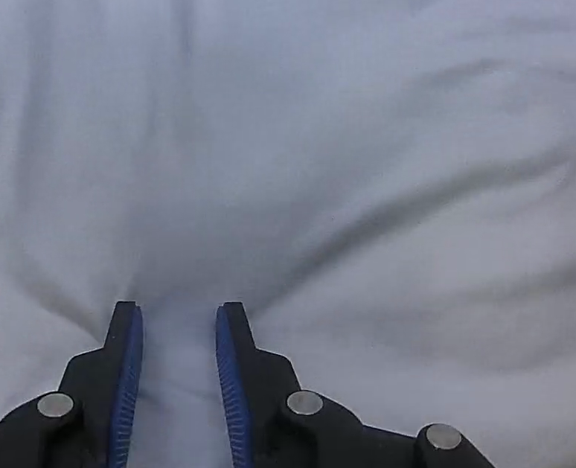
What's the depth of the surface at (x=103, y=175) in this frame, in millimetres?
137

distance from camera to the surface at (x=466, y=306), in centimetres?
14.4

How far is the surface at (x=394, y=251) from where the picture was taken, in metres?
0.146

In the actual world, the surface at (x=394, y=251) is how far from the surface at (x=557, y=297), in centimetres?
7.2

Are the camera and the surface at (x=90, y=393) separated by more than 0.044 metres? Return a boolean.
true

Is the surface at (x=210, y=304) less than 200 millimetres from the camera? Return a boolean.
true

